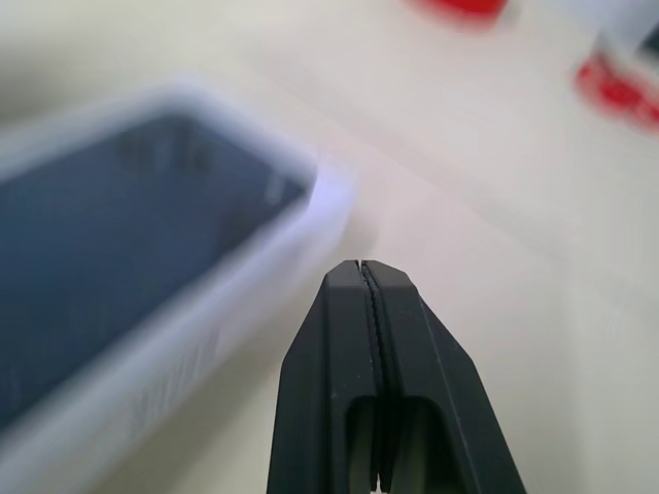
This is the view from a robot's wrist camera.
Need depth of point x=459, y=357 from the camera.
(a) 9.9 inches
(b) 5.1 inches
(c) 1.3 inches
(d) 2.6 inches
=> d
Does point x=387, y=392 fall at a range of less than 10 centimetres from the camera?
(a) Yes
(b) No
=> a
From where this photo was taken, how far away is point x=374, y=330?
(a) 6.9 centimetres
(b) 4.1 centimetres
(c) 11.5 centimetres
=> a
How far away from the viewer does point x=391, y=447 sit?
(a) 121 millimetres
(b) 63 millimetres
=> b
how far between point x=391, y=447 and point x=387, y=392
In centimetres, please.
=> 0.9 centimetres
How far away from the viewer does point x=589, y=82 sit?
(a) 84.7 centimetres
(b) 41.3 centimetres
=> b
